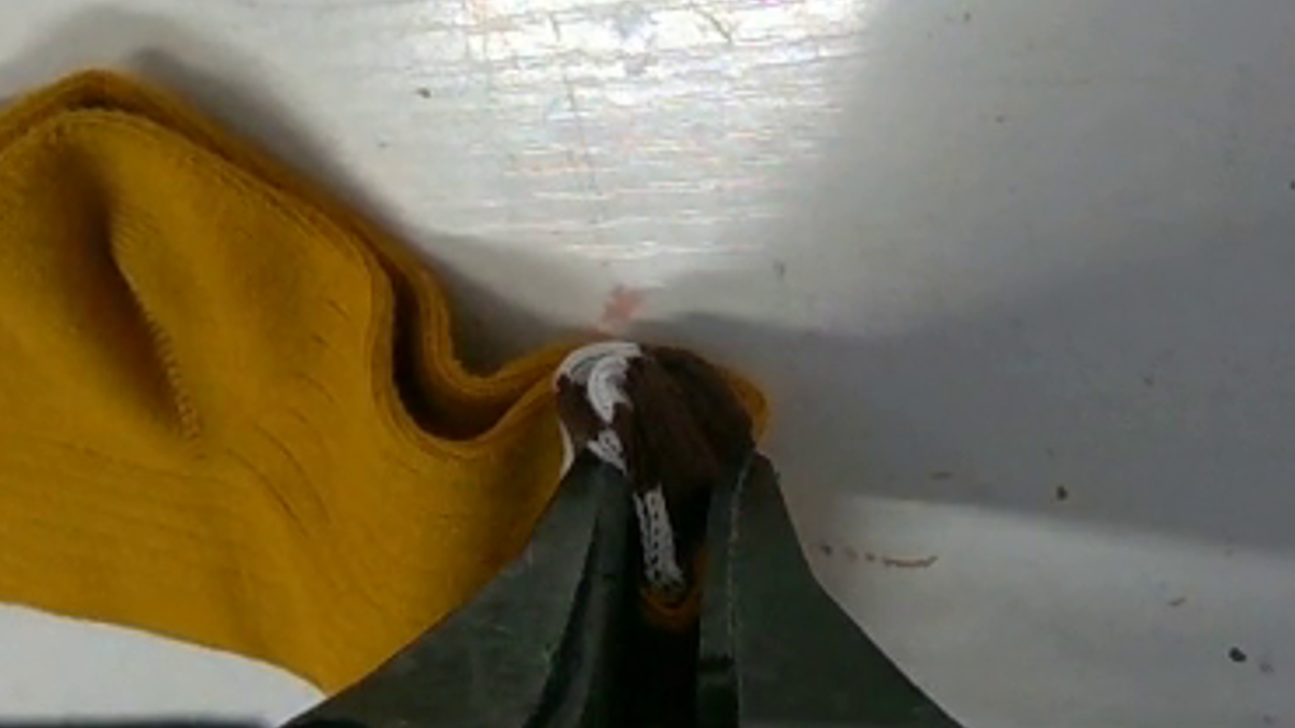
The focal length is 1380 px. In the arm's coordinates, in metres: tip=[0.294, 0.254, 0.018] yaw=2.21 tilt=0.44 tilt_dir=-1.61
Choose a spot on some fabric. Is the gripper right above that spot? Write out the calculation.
Fabric: pixel (57, 355)
Spot straight below the gripper: (707, 439)
Offset right in the image ≈ -0.083 m
Offset up in the image ≈ -0.001 m
Image right, in the arm's axes = (cos(yaw), sin(yaw)) = (cos(2.21), sin(2.21)) = (-0.597, 0.803)
Image up, in the arm's axes = (-sin(yaw), cos(yaw)) = (-0.803, -0.597)
Move = offset right * image right + offset up * image up = -0.083 * (-0.597, 0.803) + (-0.001) * (-0.803, -0.597) = (0.050, -0.066) m
Target = tip + move = (0.294, 0.254) + (0.050, -0.066) = (0.344, 0.188) m
Distance to move = sqrt(0.050^2 + (-0.066)^2) = 0.083 m
Lined up (within 0.02 m)? 0.083 >= 0.02, so no
